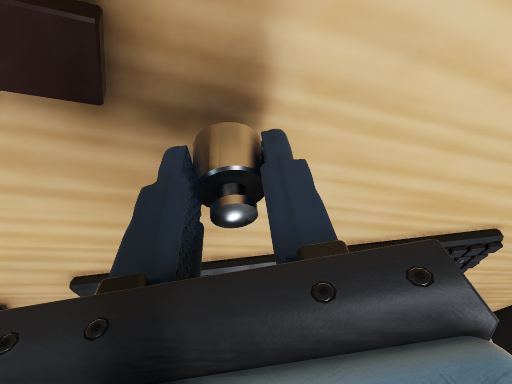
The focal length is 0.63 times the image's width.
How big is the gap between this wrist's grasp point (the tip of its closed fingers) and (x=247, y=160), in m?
0.022

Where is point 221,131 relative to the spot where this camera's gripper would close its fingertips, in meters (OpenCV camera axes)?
(-0.002, -0.013, -0.014)

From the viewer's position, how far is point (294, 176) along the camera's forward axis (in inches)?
4.32

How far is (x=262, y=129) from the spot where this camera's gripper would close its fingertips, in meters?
0.044

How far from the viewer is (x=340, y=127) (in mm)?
194

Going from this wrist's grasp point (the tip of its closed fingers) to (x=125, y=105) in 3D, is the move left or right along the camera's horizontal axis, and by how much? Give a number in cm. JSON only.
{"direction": "left", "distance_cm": 5.2}

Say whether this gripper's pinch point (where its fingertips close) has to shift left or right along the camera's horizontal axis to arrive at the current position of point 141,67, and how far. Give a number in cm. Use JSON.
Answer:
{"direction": "left", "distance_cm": 3.9}

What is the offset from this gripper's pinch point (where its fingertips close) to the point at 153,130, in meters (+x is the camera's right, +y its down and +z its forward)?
(-0.043, -0.020, 0.025)

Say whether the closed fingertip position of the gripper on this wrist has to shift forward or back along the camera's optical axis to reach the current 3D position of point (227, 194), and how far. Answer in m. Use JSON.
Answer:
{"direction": "back", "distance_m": 0.019}

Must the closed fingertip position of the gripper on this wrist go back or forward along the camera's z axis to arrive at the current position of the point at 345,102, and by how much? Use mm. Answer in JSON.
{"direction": "forward", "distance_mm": 26}

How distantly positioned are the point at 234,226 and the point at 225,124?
0.143 ft

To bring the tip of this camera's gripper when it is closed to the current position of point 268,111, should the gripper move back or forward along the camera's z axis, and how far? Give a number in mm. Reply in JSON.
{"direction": "forward", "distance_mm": 24}

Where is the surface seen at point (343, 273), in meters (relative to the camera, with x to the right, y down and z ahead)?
(0.017, 0.016, 0.064)

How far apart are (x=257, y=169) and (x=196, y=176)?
25 mm

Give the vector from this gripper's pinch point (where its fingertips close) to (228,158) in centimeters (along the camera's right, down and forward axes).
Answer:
(0.1, -0.1, -2.3)

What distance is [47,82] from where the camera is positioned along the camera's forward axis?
0.134m

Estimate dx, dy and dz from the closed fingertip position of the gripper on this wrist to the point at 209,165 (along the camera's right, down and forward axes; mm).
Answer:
(-6, 2, -22)

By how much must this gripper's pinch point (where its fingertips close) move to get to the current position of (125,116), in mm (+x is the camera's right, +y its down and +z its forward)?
(-54, -26, 15)

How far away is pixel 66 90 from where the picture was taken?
13.8 cm
